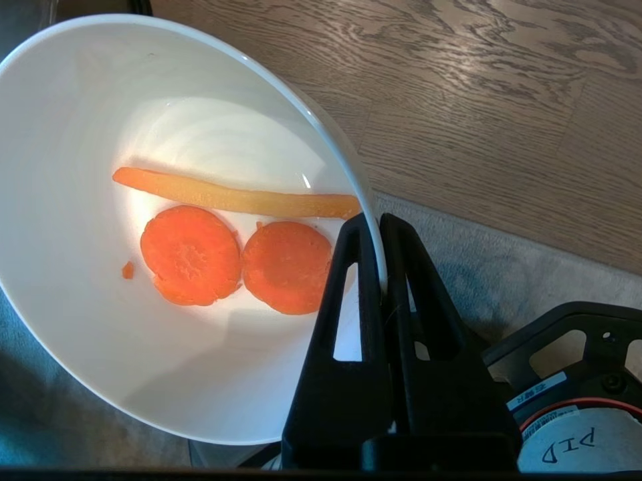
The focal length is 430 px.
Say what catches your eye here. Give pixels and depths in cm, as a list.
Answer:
- white bowl (79,320): 14.2 cm

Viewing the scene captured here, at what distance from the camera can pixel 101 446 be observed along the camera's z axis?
3.286ft

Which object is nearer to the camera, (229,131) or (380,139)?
(229,131)

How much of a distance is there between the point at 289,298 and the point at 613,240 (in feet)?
2.35

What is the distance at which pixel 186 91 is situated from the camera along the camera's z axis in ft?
0.43

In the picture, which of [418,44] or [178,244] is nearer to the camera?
[178,244]

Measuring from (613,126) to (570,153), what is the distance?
0.235 feet

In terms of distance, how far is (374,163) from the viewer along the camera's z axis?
719mm

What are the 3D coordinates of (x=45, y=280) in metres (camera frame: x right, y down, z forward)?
(-0.085, 0.012, 0.136)

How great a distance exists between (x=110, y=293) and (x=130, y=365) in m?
0.03

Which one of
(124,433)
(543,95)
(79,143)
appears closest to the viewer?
(79,143)

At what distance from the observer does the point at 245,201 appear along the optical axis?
5.44 inches

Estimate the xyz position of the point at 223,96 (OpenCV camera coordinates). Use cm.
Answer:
(-2.9, -4.4, 13.2)

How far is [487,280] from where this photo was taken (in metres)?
0.73

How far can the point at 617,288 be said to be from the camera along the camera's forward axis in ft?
2.25

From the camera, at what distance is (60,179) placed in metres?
0.13

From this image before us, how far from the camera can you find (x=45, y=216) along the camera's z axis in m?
0.13
